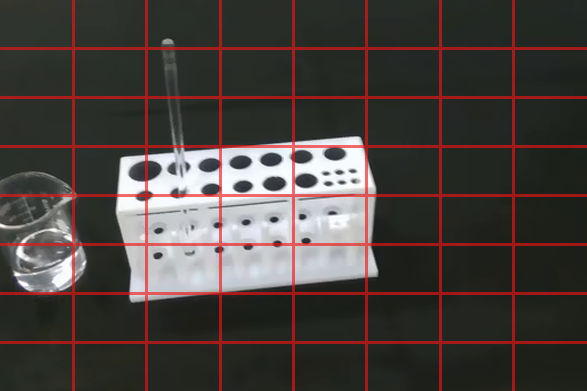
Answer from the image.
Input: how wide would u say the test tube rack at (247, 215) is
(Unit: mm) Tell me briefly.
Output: My estimate is 133 mm.
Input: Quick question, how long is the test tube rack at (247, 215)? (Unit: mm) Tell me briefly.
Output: About 227 mm.
